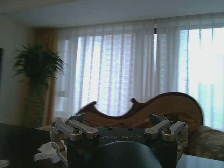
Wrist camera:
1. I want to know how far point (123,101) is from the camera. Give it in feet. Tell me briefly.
The depth of point (123,101) is 8.0 feet.
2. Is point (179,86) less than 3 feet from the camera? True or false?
false
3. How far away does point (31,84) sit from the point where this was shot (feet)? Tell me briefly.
Relative to the camera, point (31,84) sits at a depth of 6.8 feet.
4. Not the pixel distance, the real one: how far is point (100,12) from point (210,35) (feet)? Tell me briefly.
The direct distance between point (100,12) and point (210,35) works out to 5.8 feet.
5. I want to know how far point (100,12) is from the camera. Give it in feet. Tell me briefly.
Point (100,12) lies at roughly 6.9 feet from the camera.
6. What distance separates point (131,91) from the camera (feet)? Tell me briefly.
From the lens, point (131,91) is about 7.9 feet away.
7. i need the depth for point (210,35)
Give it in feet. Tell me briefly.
The estimated depth of point (210,35) from the camera is 7.0 feet.
